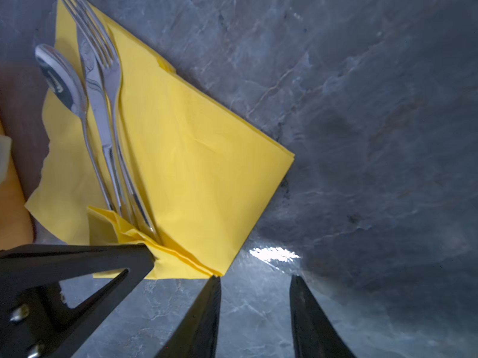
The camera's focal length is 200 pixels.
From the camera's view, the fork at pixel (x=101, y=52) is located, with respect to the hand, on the left.
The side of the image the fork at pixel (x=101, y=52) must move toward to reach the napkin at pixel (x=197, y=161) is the right.
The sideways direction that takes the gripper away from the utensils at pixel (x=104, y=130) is right.
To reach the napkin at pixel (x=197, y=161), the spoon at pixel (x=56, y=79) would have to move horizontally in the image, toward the right.
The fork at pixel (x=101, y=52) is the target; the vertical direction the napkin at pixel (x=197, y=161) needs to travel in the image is up.
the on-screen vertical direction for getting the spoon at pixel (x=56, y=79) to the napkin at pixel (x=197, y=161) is down
